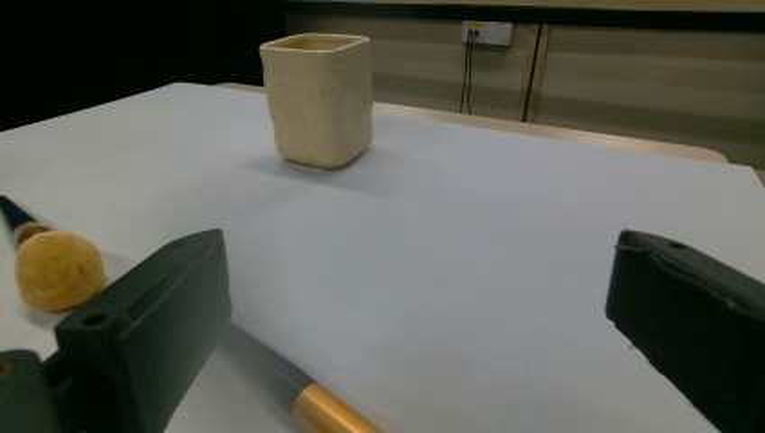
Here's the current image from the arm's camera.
> With image rows numbered from the top starting at zero, is the row number of the cream square cup @ (316,64) larger than that of the gold ferrule @ (322,412)?
no
> Would the gold ferrule @ (322,412) need a longer hook than the cream square cup @ (316,64) to pull it in to the camera?
no
> Suppose someone stood far beyond both objects, looking straight back toward the camera. Which would be farther from them, the gold ferrule @ (322,412) or the cream square cup @ (316,64)?
the gold ferrule
